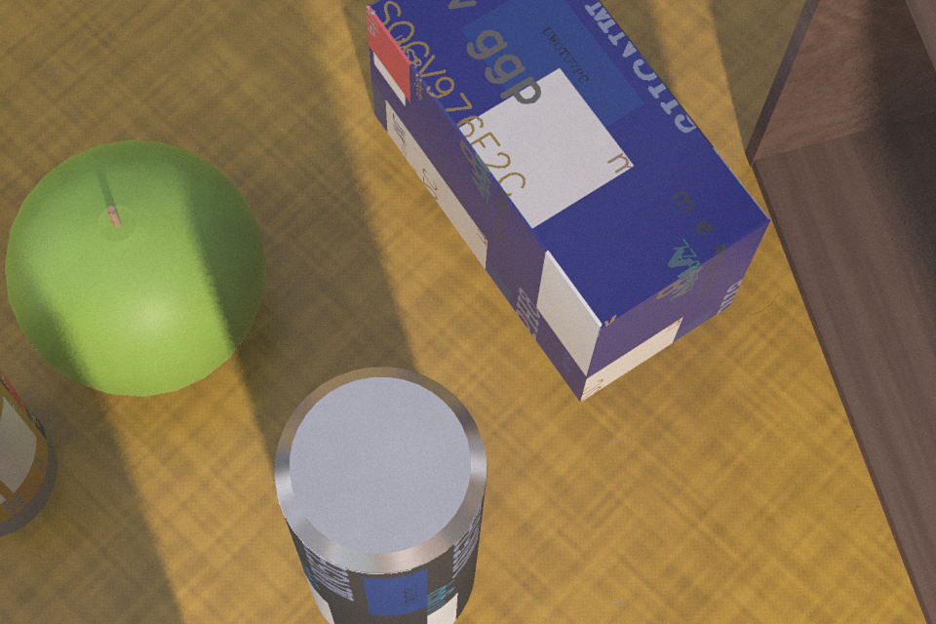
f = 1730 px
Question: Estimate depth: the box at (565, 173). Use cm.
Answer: 51.7cm

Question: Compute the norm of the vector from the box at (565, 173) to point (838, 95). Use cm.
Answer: 10.8cm

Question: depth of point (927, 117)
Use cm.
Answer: 60.4cm

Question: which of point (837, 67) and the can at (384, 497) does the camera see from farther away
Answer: point (837, 67)

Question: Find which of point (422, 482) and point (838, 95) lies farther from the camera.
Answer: point (838, 95)

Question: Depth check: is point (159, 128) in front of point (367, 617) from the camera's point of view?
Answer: no

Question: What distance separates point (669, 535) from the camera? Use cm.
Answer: 55.8cm

